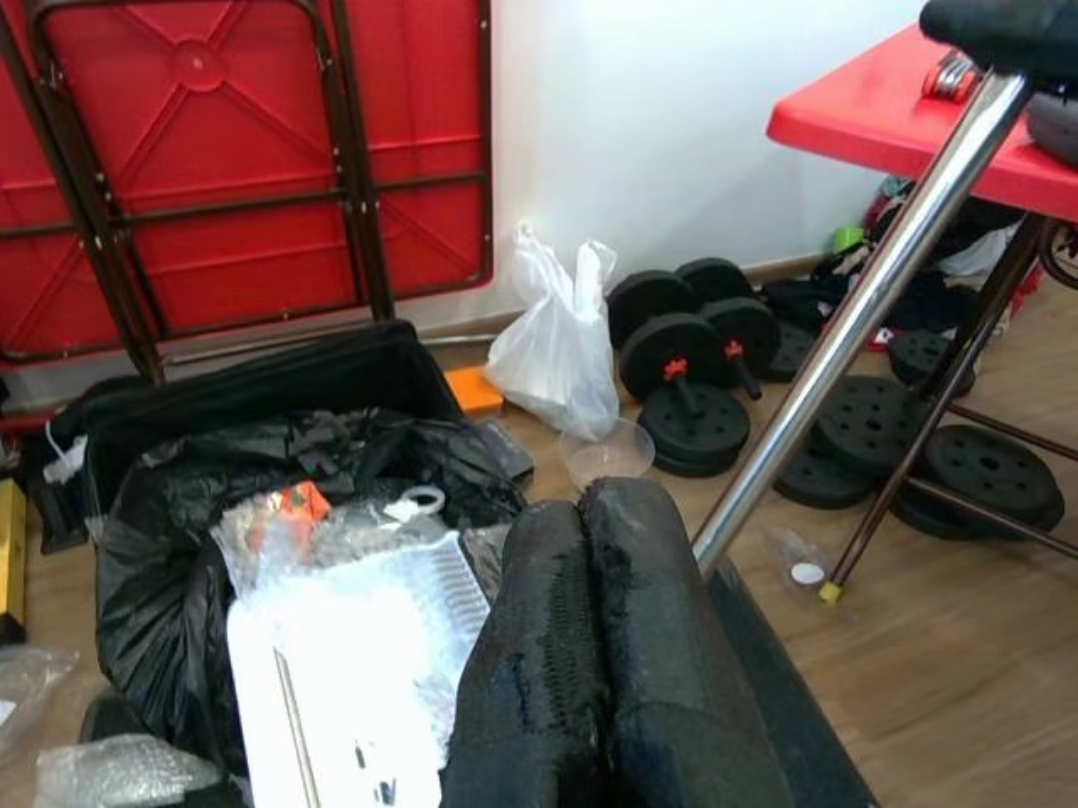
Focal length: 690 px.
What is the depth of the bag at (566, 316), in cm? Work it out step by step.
Real span ≈ 34.3 cm
Opposite edges: (545, 419), (582, 245)
Apparent span = √((582 − 545)² + (419 − 245)²) = 178 px
Distance = focal length × real span ÷ apparent span = 690 × 34.3 ÷ 178 = 133.0 cm
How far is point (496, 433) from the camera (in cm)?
127.9
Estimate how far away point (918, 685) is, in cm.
99.7
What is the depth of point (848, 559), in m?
1.077
